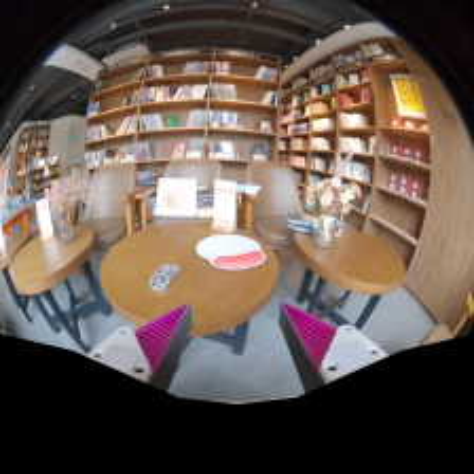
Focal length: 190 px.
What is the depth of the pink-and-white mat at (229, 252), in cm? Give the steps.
True size ~ 22.6 cm
Edge pixels: (197, 252), (263, 252)
Size in the image = 263 - 197 = 66 px
Distance from the camera = focal length * true size / size in the image = 190 * 22.6 / 66 = 65.1 cm
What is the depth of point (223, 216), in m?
0.814
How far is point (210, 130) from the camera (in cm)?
196.8
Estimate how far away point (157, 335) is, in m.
0.098
